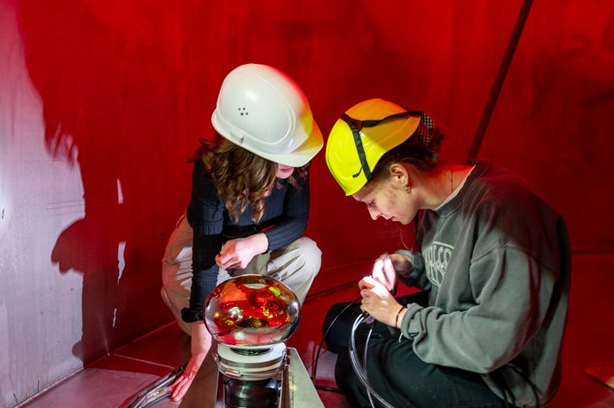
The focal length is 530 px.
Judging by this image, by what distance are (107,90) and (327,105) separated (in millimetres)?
1814

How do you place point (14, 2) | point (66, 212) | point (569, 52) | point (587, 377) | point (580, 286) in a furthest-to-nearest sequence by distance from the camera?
point (569, 52)
point (580, 286)
point (587, 377)
point (66, 212)
point (14, 2)

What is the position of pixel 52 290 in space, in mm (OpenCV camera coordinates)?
(-922, 314, 1888)

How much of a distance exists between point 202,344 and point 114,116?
982 mm

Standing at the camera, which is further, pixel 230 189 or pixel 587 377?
pixel 587 377

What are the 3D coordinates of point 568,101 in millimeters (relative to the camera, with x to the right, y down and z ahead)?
(2272, -891, 4753)

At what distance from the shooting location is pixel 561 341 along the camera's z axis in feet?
5.45

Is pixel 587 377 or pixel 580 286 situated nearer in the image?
pixel 587 377

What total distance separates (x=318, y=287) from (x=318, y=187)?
71 centimetres

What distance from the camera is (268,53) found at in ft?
10.1

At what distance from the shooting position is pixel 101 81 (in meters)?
2.04

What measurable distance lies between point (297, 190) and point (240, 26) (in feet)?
3.62

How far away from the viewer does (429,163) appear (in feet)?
5.33

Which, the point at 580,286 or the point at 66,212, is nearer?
the point at 66,212

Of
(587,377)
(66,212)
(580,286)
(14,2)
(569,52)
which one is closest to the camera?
(14,2)

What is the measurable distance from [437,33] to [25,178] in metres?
3.39

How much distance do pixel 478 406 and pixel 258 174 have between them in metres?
1.09

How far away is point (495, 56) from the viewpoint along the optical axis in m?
4.48

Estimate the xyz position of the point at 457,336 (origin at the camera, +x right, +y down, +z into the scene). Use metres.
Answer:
(0.44, 0.39, 1.57)

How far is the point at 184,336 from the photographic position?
2483 mm

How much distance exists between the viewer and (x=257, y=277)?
1493mm

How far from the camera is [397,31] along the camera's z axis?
158 inches

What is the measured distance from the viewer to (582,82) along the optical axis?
4736 mm
